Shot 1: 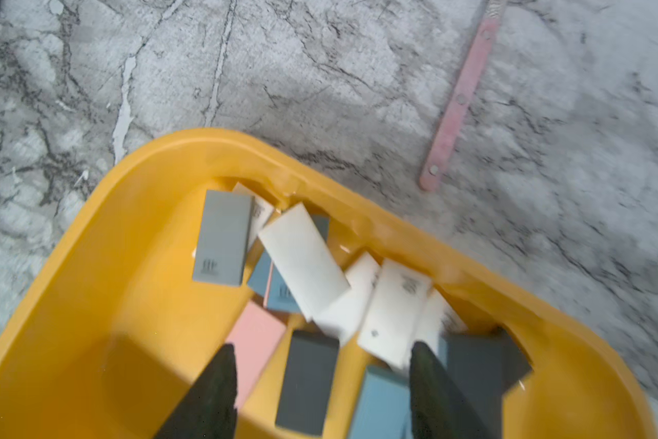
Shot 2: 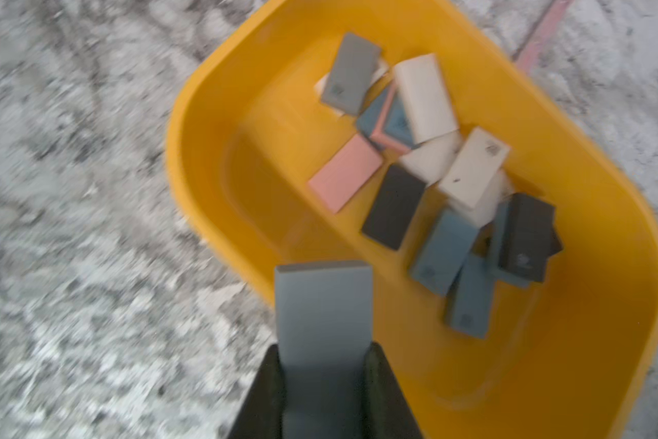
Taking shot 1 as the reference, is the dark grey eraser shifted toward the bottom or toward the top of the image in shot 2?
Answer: toward the top
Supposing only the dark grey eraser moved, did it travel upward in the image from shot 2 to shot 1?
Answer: no
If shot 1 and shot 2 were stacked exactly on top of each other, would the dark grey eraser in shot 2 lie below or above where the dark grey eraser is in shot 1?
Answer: above
